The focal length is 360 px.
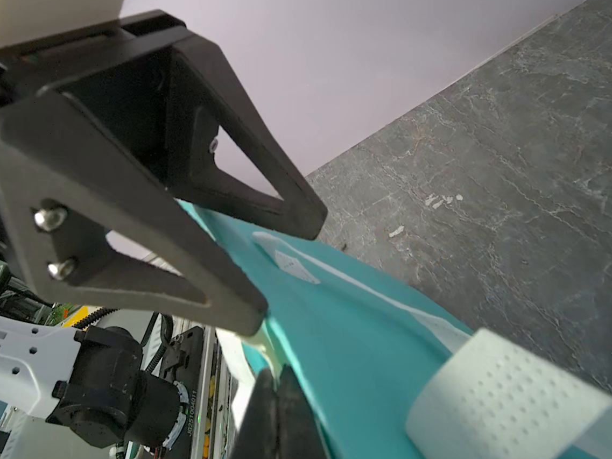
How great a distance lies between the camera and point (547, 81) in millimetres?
382

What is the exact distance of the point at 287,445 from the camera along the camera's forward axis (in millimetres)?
73

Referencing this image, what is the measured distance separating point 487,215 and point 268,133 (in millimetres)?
292

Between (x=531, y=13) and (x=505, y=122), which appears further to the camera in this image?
(x=531, y=13)

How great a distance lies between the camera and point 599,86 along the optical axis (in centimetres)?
34.6

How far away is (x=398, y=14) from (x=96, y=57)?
426 mm

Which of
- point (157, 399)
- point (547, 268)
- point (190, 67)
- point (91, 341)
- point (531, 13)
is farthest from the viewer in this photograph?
point (531, 13)

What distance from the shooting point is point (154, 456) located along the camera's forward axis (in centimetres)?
42.2

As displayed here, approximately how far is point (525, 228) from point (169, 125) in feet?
1.005

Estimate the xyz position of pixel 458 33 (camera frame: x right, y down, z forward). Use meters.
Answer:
(0.190, -0.231, 0.450)

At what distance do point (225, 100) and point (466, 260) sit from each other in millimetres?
288

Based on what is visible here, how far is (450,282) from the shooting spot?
1.110 feet

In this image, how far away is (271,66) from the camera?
1.500 feet

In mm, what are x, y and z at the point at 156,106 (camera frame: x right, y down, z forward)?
(-53, -41, 120)

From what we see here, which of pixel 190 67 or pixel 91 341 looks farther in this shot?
pixel 91 341

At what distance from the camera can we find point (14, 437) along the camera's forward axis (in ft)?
2.136

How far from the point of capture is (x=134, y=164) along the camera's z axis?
0.296 ft

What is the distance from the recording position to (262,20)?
41.9 cm

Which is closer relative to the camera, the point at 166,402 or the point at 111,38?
the point at 111,38

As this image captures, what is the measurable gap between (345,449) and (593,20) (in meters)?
0.487

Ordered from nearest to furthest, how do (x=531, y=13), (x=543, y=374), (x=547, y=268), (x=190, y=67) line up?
(x=543, y=374), (x=190, y=67), (x=547, y=268), (x=531, y=13)

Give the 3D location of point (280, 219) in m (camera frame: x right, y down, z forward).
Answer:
(-0.009, -0.004, 0.129)

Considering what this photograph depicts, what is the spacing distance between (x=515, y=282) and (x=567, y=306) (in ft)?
0.116
